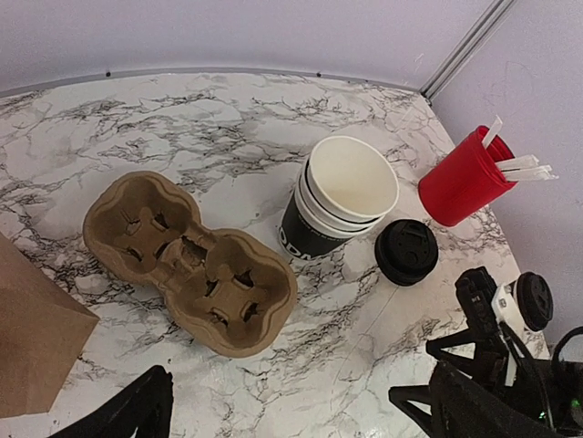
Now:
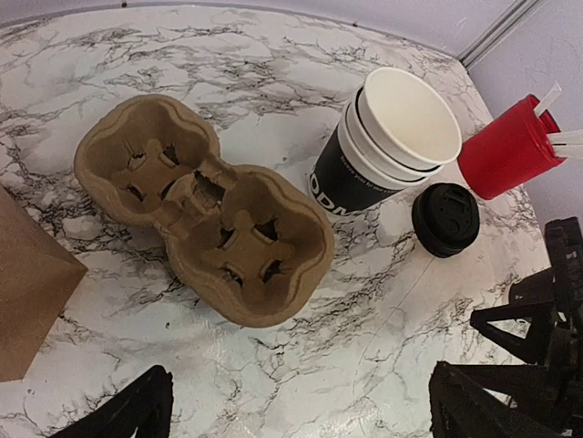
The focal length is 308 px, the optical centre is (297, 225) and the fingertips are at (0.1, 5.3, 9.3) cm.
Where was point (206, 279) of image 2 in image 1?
[197, 322]
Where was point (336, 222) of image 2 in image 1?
[305, 265]
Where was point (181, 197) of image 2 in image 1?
[173, 259]
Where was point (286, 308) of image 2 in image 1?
[261, 342]
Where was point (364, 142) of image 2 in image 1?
[313, 205]
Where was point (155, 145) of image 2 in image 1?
[147, 212]
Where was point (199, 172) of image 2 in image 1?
[185, 236]
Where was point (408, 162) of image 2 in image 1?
[350, 218]
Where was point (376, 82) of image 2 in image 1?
[321, 151]
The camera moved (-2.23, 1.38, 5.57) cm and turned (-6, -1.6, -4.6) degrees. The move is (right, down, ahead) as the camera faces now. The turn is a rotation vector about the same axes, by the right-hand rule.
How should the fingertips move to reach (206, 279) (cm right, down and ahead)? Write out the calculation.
Match in image 1: (197, 322)
Lens distortion: small
With the camera's turn undone = (197, 322) rotated by (6, 1.6, 4.6) degrees = (203, 279)
Parallax in x = 203 - 206 = -3 px, too small to triangulate
Estimated depth: about 19.3 cm
Right of the camera: about -5.9 cm
Down from the camera: about 3.6 cm
From the fingertips = (right, down, depth) - fingertips = (-5.9, 3.6, 19.3) - (0.1, 5.3, 9.3) = (-6.0, -1.7, 10.0) cm
Between the fingers? no
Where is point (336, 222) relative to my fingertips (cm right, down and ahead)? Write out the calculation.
Match in image 1: (305, 265)
Lens distortion: small
With the camera's turn undone = (305, 265) rotated by (6, 1.6, 4.6) degrees = (312, 233)
Parallax in x = 312 - 336 = -24 px
Pixels from centre = 312 - 297 = 15 px
Depth = (focal length * move right - pixels from centre * move ahead) / parallax = (308 * (-2.23) - 15 * 5.57) / (-24) = (-686.84 - 83.55) / (-24) = -770.39 / (-24) = 32.1 cm
Right of the camera = (x - centre x) * depth / focal length = (336 - 297) * 32.1 / 308 = 4.1 cm
Down from the camera = (y - centre y) * depth / focal length = (222 - 225) * 32.1 / 308 = -0.3 cm
From the fingertips = (right, down, depth) - fingertips = (4.1, -0.3, 32.1) - (0.1, 5.3, 9.3) = (4.0, -5.6, 22.8) cm
Between the fingers? no
